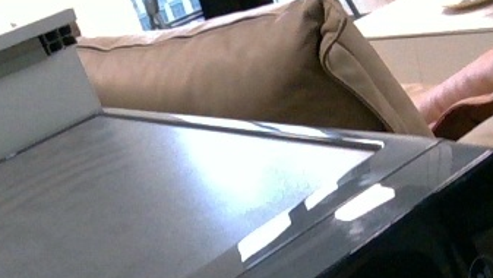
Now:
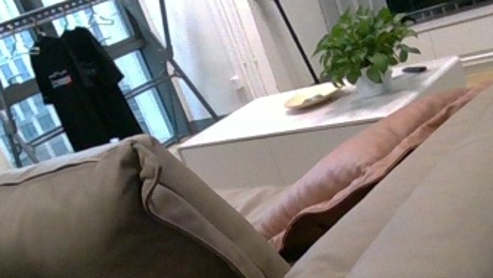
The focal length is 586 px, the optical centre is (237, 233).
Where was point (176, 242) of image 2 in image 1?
[343, 103]
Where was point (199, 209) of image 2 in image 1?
[370, 74]
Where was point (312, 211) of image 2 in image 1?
[470, 102]
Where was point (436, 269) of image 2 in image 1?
out of view
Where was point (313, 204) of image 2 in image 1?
[472, 96]
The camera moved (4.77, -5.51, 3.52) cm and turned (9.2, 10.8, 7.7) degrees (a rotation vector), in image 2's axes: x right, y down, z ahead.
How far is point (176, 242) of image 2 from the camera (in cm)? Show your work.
Same point in image 1: (343, 103)
Lens distortion: small
Corrected for the turn = (343, 103) rotated by (-9.2, -10.8, -7.7) degrees = (219, 195)
Parallax in y = 195 - 242 = -47 px
Pixels from centre = 195 - 233 = -38 px
Depth = (focal length * move down - pixels from centre * move ahead) / parallax = (586 * (-5.51) - (-38) * 3.52) / (-47) = (-3228.86 - (-133.76)) / (-47) = -3095.1 / (-47) = 65.9 cm
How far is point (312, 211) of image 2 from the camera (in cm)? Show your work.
Same point in image 1: (470, 102)
Lens distortion: small
Corrected for the turn = (470, 102) rotated by (-9.2, -10.8, -7.7) degrees = (334, 182)
Parallax in y = 182 - 211 = -29 px
Pixels from centre = 182 - 233 = -51 px
Depth = (focal length * move down - pixels from centre * move ahead) / parallax = (586 * (-5.51) - (-51) * 3.52) / (-29) = (-3228.86 - (-179.52)) / (-29) = -3049.34 / (-29) = 105.1 cm
